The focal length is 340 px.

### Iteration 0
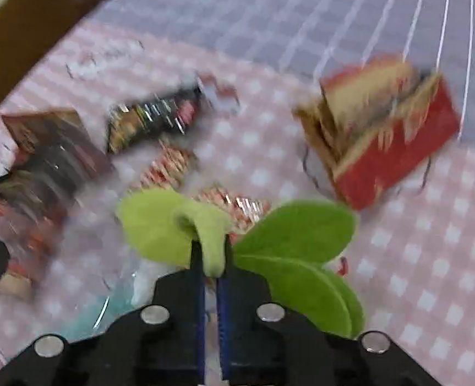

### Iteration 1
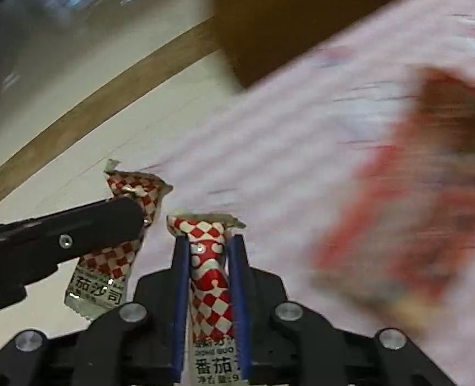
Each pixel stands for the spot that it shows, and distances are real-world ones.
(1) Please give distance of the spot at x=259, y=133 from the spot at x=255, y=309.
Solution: 8.0 inches
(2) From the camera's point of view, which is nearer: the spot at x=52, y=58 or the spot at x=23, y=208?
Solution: The spot at x=23, y=208
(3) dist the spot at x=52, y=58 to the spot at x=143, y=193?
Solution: 95.5 inches
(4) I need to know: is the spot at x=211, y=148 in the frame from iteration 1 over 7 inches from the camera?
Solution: Yes
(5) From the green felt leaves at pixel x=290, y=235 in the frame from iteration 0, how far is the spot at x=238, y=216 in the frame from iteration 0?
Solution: 3.9 inches
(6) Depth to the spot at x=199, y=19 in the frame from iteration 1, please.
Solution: 62.7 inches
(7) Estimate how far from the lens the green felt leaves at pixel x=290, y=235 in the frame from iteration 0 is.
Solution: 5.4 inches
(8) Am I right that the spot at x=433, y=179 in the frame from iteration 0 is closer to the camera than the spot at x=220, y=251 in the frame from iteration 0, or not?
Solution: No
